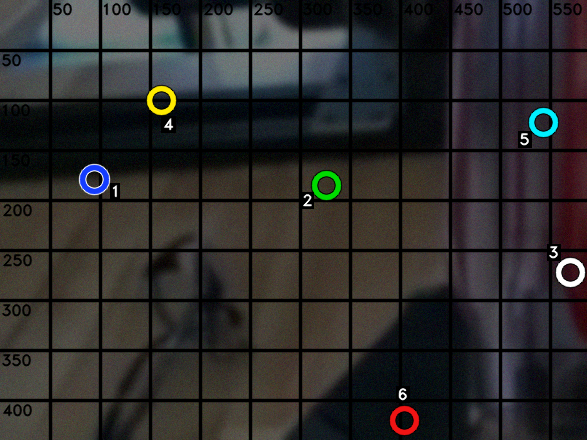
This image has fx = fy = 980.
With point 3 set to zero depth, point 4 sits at 607mm.
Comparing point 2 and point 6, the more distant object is point 2.
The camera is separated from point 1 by 650mm.
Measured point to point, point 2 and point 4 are 163mm apart.
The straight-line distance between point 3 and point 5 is 14mm.
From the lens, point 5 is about 89mm away.
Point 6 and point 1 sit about 591mm from each other.
